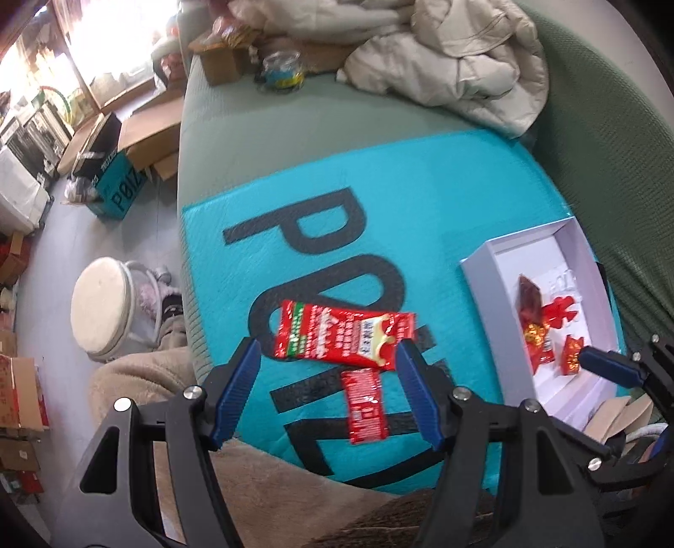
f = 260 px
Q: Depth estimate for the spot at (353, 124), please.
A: 38.4 cm.
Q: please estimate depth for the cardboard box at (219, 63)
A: The depth is 41.0 cm.
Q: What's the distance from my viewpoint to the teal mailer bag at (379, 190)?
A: The teal mailer bag at (379, 190) sits about 32.0 cm away.
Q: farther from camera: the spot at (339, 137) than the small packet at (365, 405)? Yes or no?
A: yes
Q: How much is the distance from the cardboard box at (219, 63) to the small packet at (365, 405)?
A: Around 69.1 cm, point to point.
